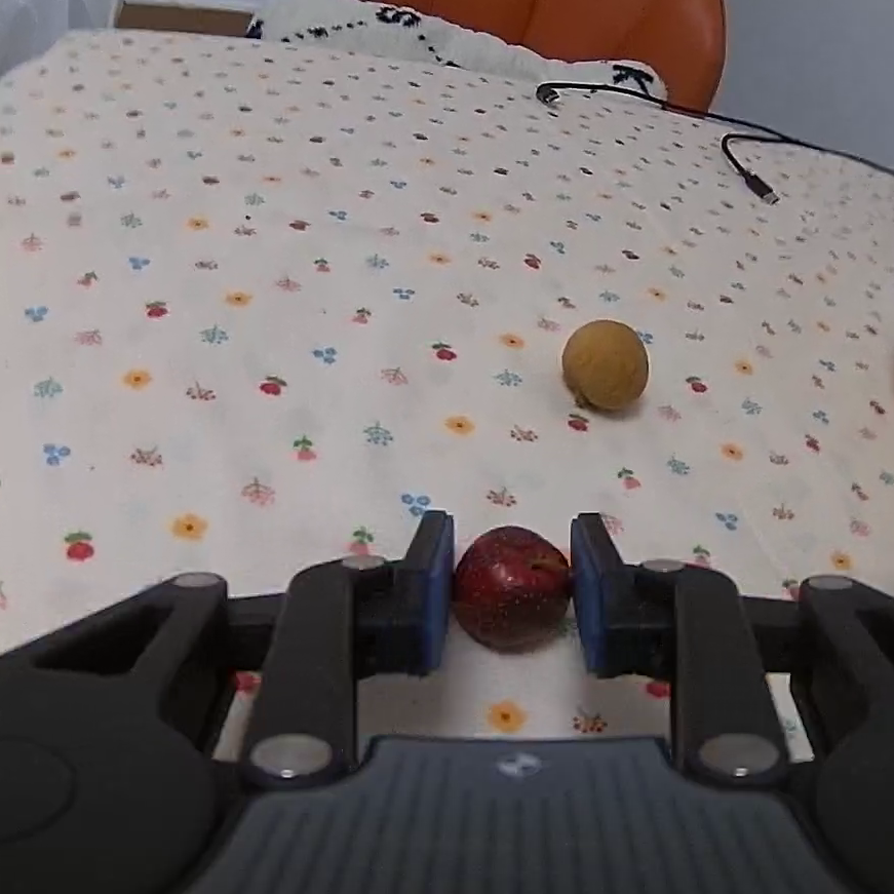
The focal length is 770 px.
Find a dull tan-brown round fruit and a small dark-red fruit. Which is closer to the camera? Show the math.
Dull tan-brown round fruit: pixel (604, 366), depth ≈ 22.3 cm
Small dark-red fruit: pixel (511, 587), depth ≈ 14.0 cm
Comparison: 14.0 < 22.3
Closer to the camera: small dark-red fruit
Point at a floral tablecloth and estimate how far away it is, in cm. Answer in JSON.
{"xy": [196, 322], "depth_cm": 20.7}
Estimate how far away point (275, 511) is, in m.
0.165
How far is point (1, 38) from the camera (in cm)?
108.8
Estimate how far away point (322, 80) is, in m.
0.400
